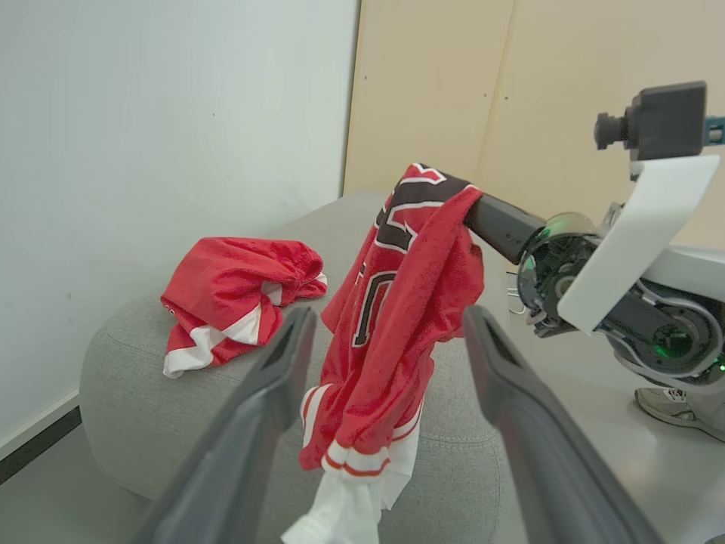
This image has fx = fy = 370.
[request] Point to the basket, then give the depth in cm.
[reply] I can't tell, because I don't see any basket.
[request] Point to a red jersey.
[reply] (410, 287)
